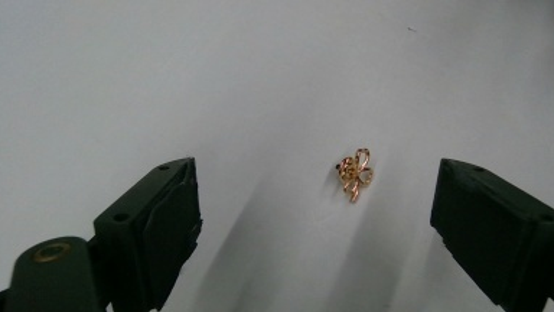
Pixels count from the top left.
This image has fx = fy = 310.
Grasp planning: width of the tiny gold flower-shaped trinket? 0.014 metres
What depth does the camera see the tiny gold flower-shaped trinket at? 0.129 metres
